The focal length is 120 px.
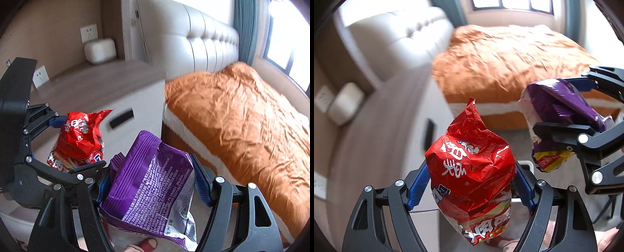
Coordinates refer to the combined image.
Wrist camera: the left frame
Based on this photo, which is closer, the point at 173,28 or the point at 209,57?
the point at 173,28

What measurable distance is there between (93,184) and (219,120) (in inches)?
24.70

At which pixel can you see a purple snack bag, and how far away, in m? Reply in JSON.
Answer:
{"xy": [151, 180], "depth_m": 0.081}

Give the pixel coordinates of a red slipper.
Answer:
(145, 245)

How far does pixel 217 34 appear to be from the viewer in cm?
72.5

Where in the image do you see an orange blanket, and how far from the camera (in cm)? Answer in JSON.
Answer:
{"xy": [242, 120], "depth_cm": 57.3}

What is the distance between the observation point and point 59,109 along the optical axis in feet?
0.71

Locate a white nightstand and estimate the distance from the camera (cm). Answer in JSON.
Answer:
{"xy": [108, 91], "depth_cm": 25.5}

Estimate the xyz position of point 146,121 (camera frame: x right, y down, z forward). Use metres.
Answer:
(-0.028, -0.022, 0.416)

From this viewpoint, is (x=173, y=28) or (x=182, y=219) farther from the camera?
(x=173, y=28)

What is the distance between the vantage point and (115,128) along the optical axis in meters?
0.33

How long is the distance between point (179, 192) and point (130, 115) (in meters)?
0.28

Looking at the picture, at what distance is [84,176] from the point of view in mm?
72

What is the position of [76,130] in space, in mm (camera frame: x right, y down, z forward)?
(-94, 4, 121)

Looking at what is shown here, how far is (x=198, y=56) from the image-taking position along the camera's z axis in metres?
0.68

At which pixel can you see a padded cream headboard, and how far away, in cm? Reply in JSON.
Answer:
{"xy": [203, 42], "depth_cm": 67.1}

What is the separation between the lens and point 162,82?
0.33 m

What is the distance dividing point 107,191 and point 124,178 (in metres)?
0.02

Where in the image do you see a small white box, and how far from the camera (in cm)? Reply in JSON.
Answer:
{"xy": [101, 50], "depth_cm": 35.3}

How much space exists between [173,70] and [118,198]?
68.5cm

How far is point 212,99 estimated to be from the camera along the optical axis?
0.68 m

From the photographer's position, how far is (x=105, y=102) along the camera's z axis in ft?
0.78

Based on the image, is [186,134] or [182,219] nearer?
[182,219]
